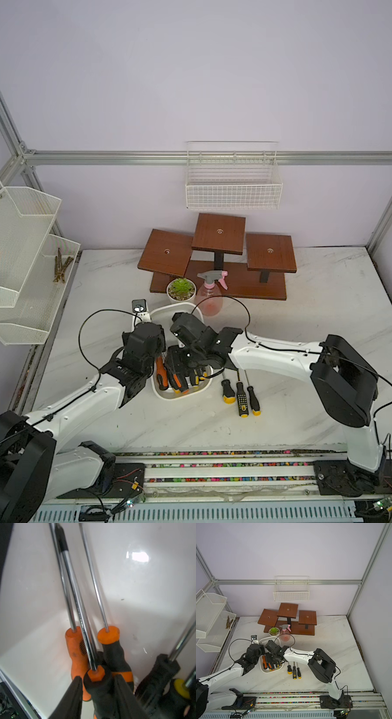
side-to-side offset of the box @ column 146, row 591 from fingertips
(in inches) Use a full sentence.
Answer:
The side offset from the fingertips to the box @ column 146, row 591 works out to 1.2 inches right.
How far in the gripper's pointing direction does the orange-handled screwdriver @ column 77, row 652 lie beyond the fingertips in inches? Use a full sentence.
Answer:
Ignoring sideways offset, the orange-handled screwdriver @ column 77, row 652 is ahead of the fingertips along the approach axis by 0.5 inches.
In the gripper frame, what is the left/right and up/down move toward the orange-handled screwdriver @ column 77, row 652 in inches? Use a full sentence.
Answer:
For a straight-on approach to the orange-handled screwdriver @ column 77, row 652, shift the end effector 0.7 inches left and 0.8 inches up.
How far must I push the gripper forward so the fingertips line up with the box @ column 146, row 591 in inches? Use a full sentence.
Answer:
The approach-axis offset between the TCP and the box @ column 146, row 591 is 0.4 inches.
